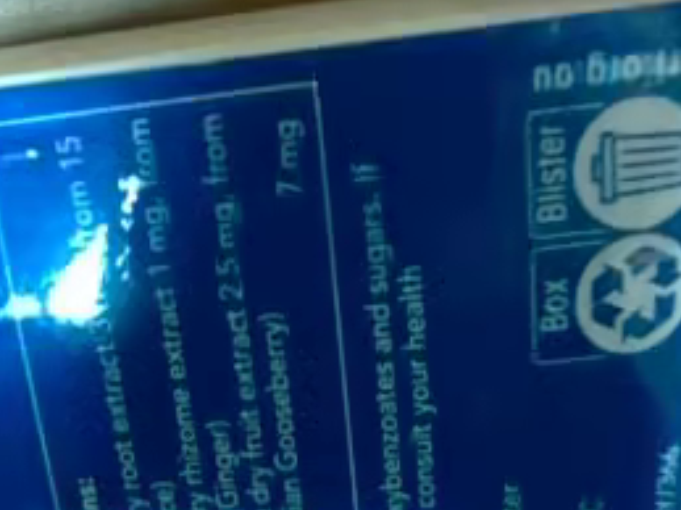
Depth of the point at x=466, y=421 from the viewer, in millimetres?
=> 66
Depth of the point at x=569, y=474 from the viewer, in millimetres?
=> 69
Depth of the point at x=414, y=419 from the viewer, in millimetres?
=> 66
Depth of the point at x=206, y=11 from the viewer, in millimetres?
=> 83
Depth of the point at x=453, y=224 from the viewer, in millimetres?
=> 62
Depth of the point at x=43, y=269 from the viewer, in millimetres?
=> 60
